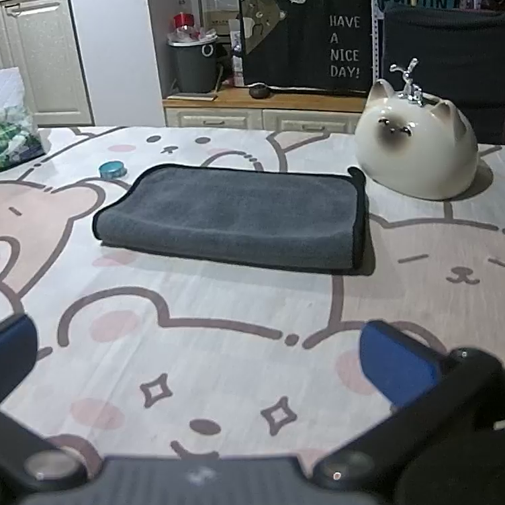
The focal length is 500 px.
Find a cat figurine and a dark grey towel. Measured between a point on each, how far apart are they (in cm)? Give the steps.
Cat figurine: at (414, 140), depth: about 55.5 cm
Dark grey towel: at (235, 215), depth: about 57.6 cm
Offset across the image: about 23.4 cm
Depth offset = 57.6 - 55.5 = 2.1 cm
Distance = sqrt(offset across the image^2 + depth offset^2) = sqrt(23.4^2 + 2.1^2) = 23.5 cm
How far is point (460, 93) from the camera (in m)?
1.203
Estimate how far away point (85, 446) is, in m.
0.343
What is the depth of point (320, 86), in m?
2.259
